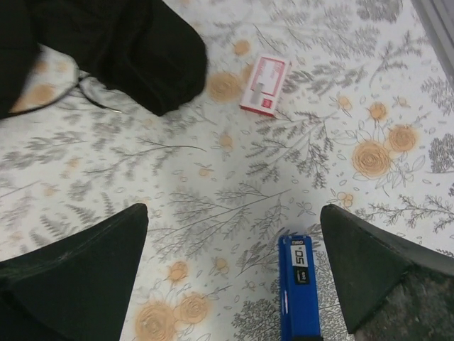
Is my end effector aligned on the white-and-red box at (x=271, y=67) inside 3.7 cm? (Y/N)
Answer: N
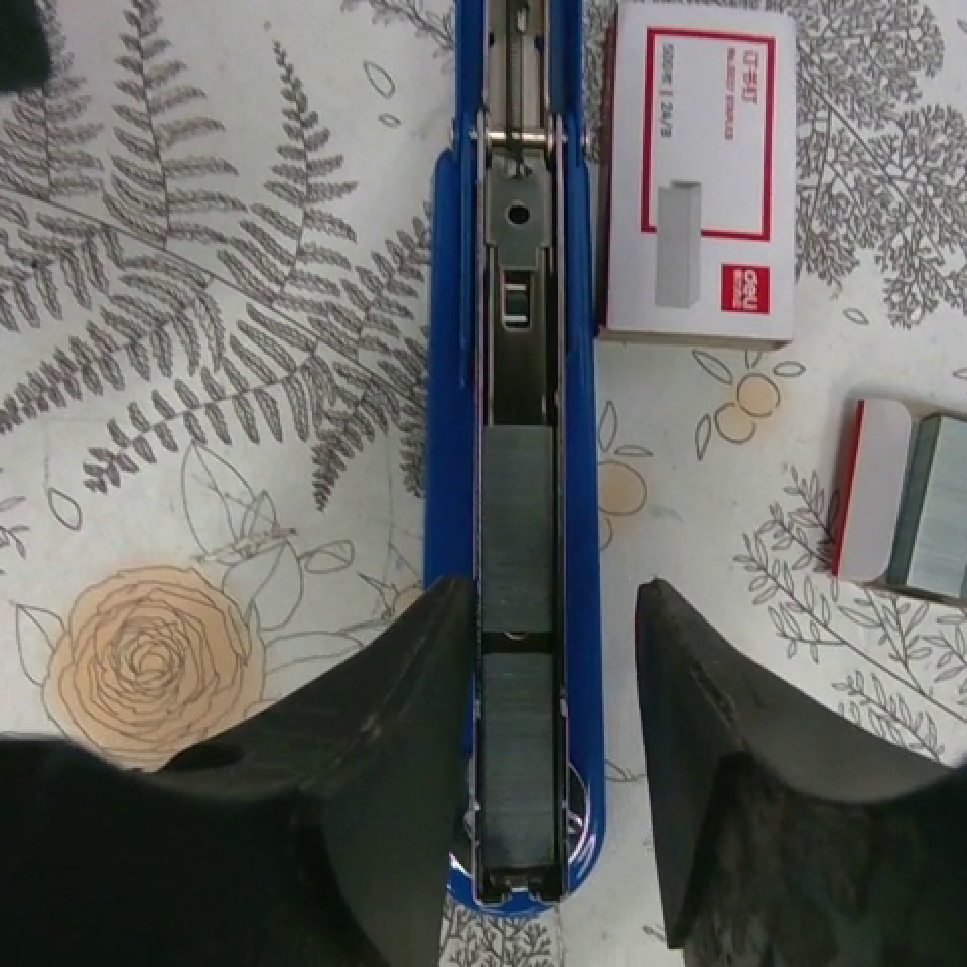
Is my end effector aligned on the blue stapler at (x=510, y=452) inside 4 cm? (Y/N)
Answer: Y
